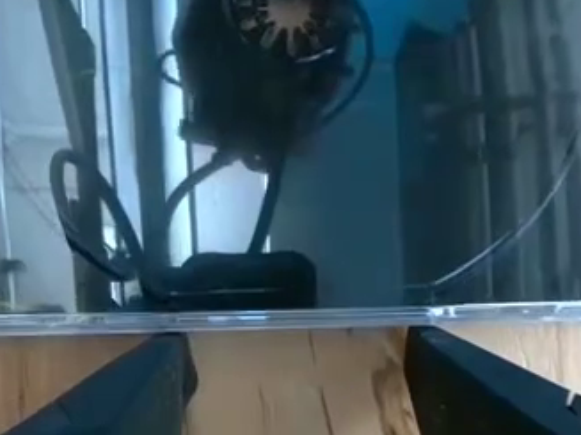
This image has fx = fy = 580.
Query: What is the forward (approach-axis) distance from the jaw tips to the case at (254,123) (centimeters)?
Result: approx. 1.6 cm
